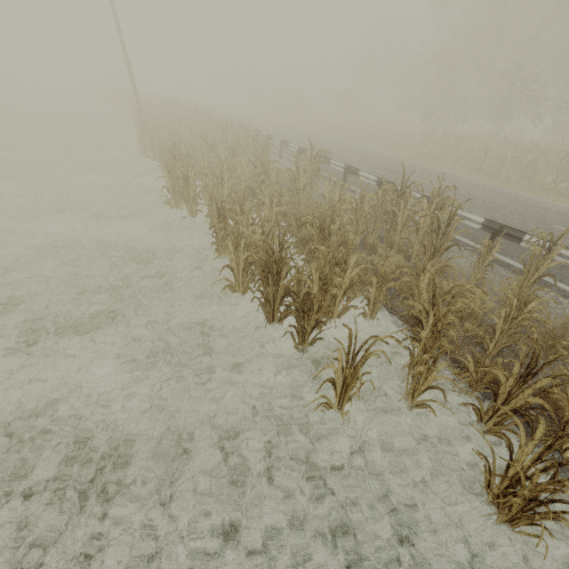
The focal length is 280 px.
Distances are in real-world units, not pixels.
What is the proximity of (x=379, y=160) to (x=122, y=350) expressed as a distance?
52.7 feet

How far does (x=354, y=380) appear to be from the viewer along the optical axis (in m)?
3.30

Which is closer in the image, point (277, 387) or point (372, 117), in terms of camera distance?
point (277, 387)

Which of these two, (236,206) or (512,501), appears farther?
(236,206)

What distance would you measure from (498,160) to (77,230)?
20.4m

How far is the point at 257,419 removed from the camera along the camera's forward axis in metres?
4.11

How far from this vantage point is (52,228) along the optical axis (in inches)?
344

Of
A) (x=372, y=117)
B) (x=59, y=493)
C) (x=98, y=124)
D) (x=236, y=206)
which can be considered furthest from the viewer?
(x=372, y=117)

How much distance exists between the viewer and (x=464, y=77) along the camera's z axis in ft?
101

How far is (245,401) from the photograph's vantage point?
432 cm

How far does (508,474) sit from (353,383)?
1760 mm

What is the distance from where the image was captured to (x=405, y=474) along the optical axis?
360 centimetres

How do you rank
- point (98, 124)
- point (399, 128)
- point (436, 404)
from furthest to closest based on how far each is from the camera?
point (399, 128)
point (98, 124)
point (436, 404)

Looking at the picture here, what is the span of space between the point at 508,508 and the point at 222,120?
19.5 meters

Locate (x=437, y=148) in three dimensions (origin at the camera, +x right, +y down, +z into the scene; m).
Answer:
(10.01, -8.91, 18.58)

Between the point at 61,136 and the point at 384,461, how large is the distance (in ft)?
88.6

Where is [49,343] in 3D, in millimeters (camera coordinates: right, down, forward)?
(-4191, 1054, 5070)

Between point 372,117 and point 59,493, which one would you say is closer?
point 59,493

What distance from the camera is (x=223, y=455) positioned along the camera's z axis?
3.69 m

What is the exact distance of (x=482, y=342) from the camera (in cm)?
491

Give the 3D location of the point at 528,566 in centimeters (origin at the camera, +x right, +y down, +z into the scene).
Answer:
(252, 291, 294)
